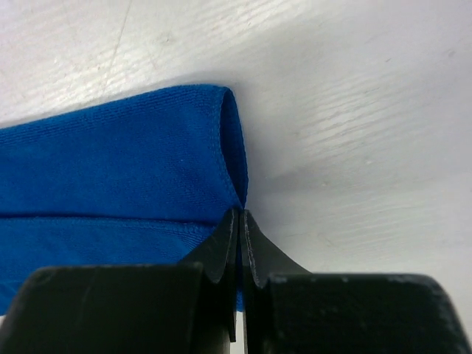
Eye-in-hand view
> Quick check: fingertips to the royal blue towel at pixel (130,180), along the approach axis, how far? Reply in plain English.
To be level with the royal blue towel at pixel (130,180), the gripper must still advance 2.6 cm.
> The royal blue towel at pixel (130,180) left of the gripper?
yes
